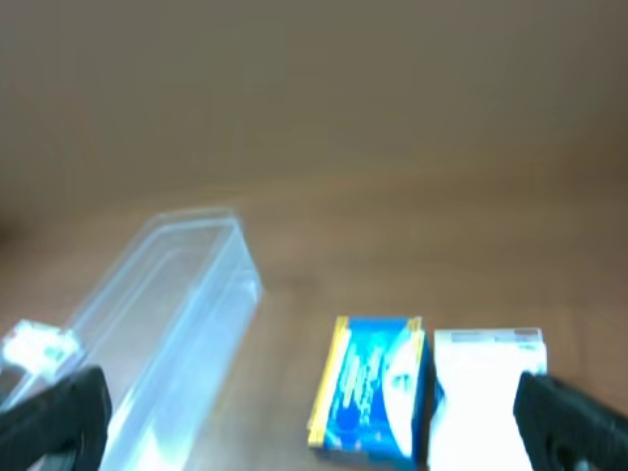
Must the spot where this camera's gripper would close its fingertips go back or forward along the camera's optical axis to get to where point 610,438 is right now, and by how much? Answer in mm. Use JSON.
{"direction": "back", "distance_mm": 30}

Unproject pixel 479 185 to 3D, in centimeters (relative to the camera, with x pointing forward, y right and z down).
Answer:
(56.4, 22.2, -6.8)

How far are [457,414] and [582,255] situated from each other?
23.0cm

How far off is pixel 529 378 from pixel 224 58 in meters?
0.61

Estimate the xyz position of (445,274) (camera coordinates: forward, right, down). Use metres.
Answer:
(0.454, 0.142, 0.041)

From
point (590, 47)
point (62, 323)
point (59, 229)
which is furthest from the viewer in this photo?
point (59, 229)

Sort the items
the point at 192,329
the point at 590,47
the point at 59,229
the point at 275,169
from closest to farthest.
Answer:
the point at 192,329
the point at 590,47
the point at 275,169
the point at 59,229

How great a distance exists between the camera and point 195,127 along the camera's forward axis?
0.69 m

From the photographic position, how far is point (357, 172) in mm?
670

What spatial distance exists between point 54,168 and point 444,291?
29.86 inches

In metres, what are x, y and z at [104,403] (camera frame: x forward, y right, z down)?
(0.093, -0.046, 0.037)

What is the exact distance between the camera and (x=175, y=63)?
2.045 ft

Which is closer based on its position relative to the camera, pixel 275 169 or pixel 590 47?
pixel 590 47

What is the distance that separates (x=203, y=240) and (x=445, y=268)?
0.915 feet

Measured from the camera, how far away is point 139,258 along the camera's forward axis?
489 mm

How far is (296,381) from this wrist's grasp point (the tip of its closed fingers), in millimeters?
325

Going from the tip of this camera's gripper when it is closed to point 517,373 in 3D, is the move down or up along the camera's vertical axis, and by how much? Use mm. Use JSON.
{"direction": "down", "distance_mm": 63}

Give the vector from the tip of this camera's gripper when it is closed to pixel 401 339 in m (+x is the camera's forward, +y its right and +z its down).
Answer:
(0.273, 0.074, 0.056)

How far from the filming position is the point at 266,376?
420mm

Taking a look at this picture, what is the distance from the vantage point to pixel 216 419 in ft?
1.30

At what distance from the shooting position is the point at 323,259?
0.54 meters

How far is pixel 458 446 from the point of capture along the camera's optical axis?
11.88 inches

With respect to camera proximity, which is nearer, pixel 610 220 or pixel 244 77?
pixel 610 220

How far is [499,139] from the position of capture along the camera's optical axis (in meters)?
0.58

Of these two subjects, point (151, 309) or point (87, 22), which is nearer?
point (151, 309)

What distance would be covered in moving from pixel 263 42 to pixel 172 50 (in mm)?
141

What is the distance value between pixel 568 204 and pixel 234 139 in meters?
0.48
